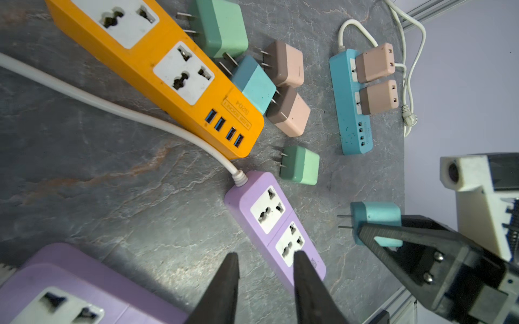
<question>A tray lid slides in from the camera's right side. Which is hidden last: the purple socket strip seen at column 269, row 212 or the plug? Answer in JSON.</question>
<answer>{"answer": "the purple socket strip"}</answer>
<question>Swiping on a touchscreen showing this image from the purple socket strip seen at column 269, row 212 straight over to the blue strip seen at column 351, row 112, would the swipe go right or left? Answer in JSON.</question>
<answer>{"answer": "right"}</answer>
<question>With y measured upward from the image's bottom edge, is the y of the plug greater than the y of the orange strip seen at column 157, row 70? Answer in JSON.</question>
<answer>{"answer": "no"}</answer>
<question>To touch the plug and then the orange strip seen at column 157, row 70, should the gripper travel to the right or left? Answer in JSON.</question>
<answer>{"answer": "left"}</answer>
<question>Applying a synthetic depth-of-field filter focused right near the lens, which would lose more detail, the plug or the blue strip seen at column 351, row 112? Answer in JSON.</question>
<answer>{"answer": "the blue strip"}</answer>
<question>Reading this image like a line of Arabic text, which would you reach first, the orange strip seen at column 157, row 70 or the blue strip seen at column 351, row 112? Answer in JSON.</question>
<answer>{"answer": "the blue strip"}</answer>
